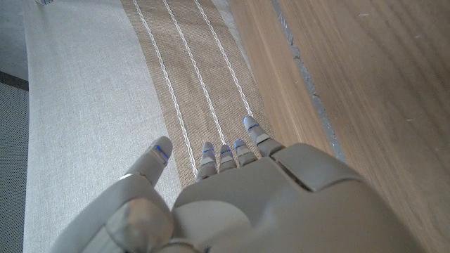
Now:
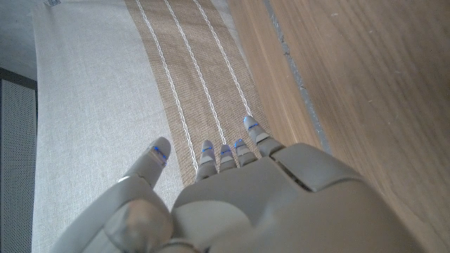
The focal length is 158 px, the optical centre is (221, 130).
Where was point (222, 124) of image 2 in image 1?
[223, 128]
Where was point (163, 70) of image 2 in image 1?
[161, 72]
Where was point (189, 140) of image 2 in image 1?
[188, 146]
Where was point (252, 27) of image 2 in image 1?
[256, 28]
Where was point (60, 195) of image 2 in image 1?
[53, 204]
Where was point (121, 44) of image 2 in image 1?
[116, 45]
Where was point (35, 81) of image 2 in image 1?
[27, 82]
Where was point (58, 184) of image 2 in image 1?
[50, 193]
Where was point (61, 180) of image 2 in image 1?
[54, 189]
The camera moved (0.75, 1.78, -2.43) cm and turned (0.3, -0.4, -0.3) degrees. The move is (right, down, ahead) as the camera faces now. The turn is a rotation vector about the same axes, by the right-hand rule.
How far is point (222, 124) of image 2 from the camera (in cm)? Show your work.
In image 1: (223, 128)
Lens distortion: small
Without the rotation = (223, 128) rotated by (-0.3, 0.4, 0.3) degrees = (224, 129)
Parallax in y = 129 - 124 = 5 px, too small to triangulate
Depth by eye ~ 51.7 cm
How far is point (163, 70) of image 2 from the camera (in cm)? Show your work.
In image 1: (161, 72)
Lens distortion: small, but non-square pixels can throw off triangulation
Depth by eye ~ 58.9 cm
